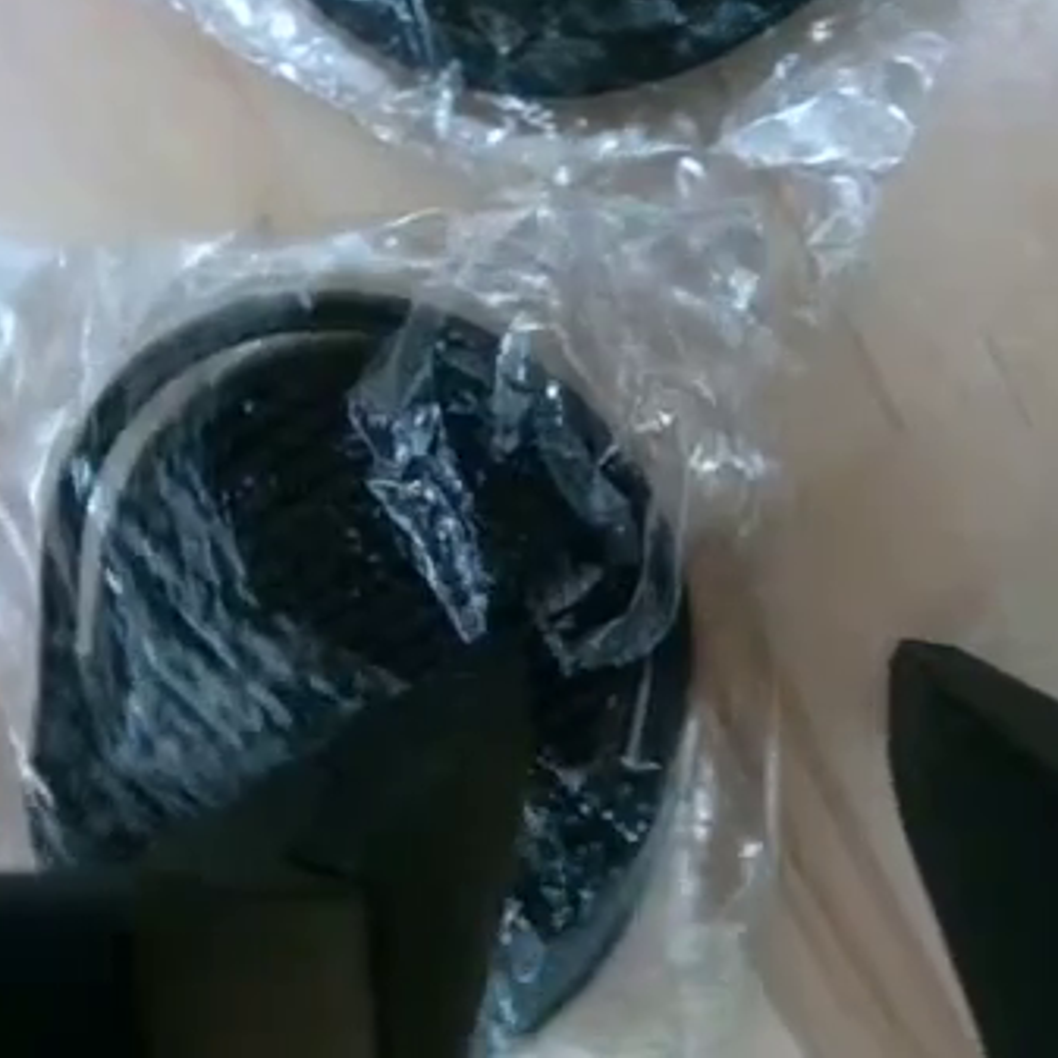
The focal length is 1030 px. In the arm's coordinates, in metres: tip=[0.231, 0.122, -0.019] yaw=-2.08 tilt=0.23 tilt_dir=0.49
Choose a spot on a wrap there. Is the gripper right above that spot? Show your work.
Wrap there: pixel (598, 604)
Going straight down, the gripper lands at: (712, 671)
Gap right in the image ≈ -0.010 m
Gap up in the image ≈ 0.012 m
Image right, in the arm's axes = (cos(yaw), sin(yaw)) = (cos(-2.08), sin(-2.08)) = (-0.487, -0.873)
Image up, in the arm's axes = (-sin(yaw), cos(yaw)) = (0.873, -0.487)
Move = gap right × image right + gap up × image up = -0.010 × (-0.487, -0.873) + 0.012 × (0.873, -0.487) = (0.015, 0.003) m
New position = tip + move = (0.231, 0.122) + (0.015, 0.003) = (0.246, 0.125) m
Length of the move = √(0.015² + 0.003²) = 0.015 m
Lined up (within 0.02 m)? 0.015 < 0.02, so yes
